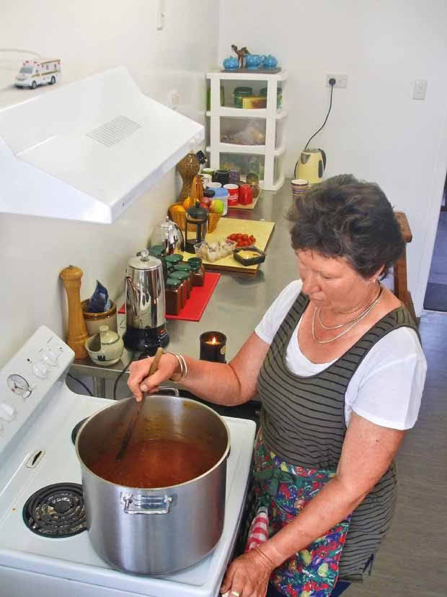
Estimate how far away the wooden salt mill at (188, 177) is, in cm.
263.3
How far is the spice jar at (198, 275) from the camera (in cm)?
217.0
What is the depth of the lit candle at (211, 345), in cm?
169.1
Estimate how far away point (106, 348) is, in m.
1.654
